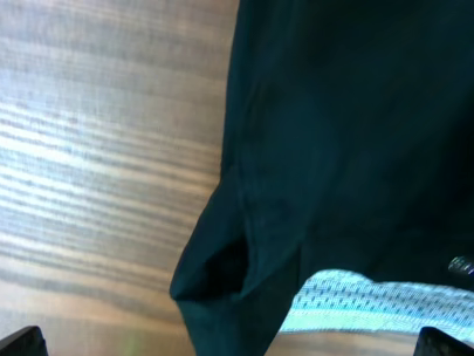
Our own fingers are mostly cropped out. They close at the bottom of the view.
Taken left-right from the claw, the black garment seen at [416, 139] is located 3.6 inches to the right.
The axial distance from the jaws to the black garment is 4.5 inches.
